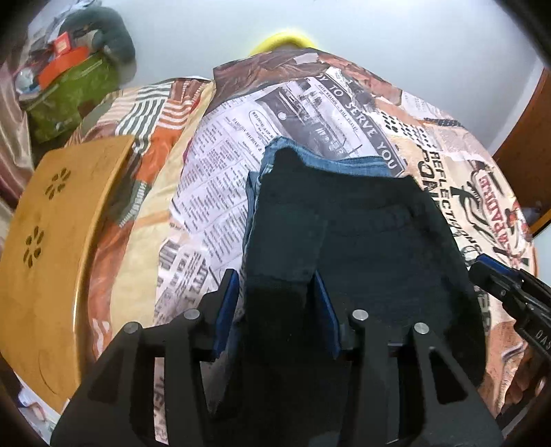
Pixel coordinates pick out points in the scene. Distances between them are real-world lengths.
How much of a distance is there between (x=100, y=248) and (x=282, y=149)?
0.298 meters

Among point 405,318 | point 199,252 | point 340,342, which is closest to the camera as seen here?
point 340,342

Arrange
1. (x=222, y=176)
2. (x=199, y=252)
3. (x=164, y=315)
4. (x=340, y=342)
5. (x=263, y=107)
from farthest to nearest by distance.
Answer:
1. (x=263, y=107)
2. (x=222, y=176)
3. (x=199, y=252)
4. (x=164, y=315)
5. (x=340, y=342)

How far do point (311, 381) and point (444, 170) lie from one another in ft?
1.244

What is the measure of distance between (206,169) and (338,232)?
0.168m

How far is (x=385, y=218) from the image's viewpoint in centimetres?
16.0

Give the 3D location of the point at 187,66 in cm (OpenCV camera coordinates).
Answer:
(-48.9, -85.9, 85.4)

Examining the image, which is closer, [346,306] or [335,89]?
[346,306]

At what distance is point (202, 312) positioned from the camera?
0.078 meters

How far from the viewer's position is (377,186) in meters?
0.175

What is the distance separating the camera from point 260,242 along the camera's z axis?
0.122m

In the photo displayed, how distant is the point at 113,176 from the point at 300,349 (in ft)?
1.152

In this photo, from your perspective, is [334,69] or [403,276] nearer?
[403,276]

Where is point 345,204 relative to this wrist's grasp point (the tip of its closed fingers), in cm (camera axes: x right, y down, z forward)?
(5.6, -4.9, 3.3)

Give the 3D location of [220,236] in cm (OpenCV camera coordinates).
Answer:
(-5.6, 1.4, 20.6)

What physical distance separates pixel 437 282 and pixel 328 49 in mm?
1194

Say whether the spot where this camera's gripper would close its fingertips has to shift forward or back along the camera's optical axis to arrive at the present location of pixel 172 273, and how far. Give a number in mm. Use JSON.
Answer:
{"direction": "forward", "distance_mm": 51}

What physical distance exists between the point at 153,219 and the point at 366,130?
31.0cm

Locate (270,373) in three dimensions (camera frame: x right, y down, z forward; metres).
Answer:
(-0.003, 0.084, 0.096)

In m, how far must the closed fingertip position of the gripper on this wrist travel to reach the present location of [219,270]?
0.086

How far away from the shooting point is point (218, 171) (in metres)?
0.231

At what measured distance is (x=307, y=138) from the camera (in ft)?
0.878

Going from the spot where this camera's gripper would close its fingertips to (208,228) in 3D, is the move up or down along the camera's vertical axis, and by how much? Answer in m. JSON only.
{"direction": "up", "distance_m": 0.029}

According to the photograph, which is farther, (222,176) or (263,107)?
(263,107)

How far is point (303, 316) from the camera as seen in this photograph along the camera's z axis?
0.352ft

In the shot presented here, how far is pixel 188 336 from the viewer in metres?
0.063

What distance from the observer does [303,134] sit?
27.0cm
